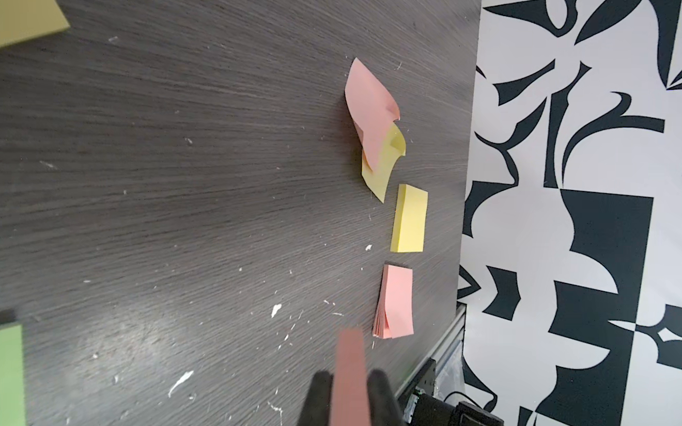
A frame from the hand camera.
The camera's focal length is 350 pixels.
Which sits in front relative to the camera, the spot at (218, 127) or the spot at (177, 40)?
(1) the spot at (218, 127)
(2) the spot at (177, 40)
(2) the spot at (177, 40)
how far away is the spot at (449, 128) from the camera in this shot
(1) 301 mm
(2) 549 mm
(2) 549 mm
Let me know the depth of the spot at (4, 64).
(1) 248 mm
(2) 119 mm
(2) 119 mm
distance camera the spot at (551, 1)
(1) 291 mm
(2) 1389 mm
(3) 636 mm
(3) 636 mm
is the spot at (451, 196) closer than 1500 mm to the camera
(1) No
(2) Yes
(2) Yes
